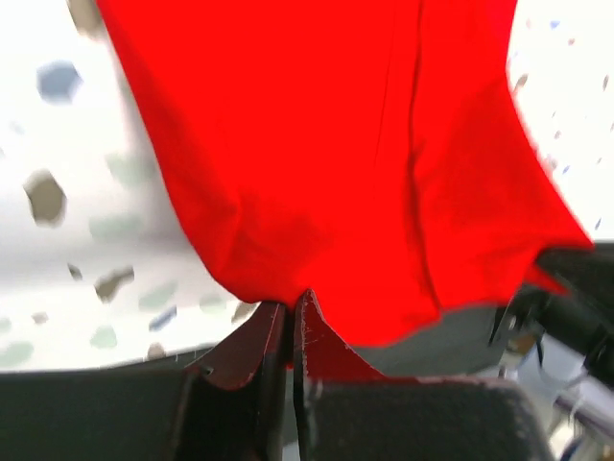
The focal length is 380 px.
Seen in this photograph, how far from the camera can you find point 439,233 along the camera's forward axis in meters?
0.229

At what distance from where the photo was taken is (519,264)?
213 millimetres

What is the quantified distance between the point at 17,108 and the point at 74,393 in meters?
0.142

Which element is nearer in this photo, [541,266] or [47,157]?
[47,157]

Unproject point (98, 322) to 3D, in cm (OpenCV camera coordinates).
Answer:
(-10.3, 4.2, 17.8)

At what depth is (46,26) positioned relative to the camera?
0.127 meters

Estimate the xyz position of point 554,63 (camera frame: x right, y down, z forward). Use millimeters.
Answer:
(184, -129, 281)

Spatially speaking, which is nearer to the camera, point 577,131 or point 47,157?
point 47,157

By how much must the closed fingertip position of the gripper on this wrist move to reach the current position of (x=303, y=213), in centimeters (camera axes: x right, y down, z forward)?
(0.3, -3.4, 3.7)

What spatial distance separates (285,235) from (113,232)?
3.03 inches

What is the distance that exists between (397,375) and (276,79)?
0.914ft

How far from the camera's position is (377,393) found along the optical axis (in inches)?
1.28

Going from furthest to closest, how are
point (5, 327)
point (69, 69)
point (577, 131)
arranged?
point (577, 131)
point (5, 327)
point (69, 69)

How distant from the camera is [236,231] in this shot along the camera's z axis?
0.165 metres

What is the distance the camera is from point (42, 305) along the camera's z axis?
0.162m

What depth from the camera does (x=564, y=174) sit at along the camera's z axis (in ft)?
1.175

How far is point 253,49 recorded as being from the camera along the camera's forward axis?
15.0cm

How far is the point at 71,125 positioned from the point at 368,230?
151mm

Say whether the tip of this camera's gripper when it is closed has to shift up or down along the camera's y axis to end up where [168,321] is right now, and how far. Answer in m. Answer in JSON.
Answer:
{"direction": "down", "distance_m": 0.022}

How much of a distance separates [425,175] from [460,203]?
2.8cm

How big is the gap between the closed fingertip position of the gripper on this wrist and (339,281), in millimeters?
68

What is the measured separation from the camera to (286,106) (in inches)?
6.48

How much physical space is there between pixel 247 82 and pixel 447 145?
0.402 ft

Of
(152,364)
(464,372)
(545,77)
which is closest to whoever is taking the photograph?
(152,364)

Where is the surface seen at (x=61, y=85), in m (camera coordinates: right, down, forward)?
(-0.092, -0.054, 0.135)

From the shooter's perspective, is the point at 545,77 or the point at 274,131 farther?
the point at 545,77

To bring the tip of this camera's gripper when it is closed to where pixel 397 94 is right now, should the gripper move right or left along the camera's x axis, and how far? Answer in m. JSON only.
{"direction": "right", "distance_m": 0.051}
